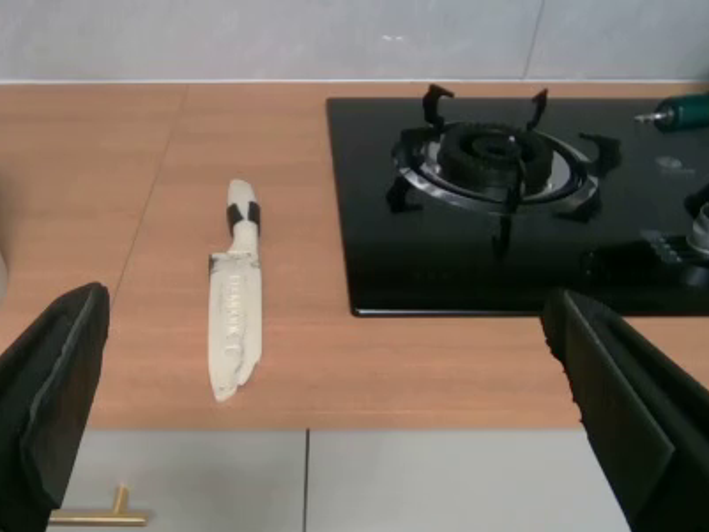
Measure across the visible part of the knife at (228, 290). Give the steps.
Actual size: about 4.2 cm
Edges: (209, 290), (260, 290)
Size in the image = 260 - 209 = 51 px
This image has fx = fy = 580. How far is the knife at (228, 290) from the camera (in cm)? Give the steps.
Depth = focal length * actual size / size in the image = 580 * 4.2 / 51 = 47.8 cm
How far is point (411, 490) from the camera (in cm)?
50.6
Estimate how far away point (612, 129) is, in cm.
71.4
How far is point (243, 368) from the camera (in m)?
0.41
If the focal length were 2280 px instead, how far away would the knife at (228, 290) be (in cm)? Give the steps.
Depth = focal length * actual size / size in the image = 2280 * 4.2 / 51 = 187.8 cm
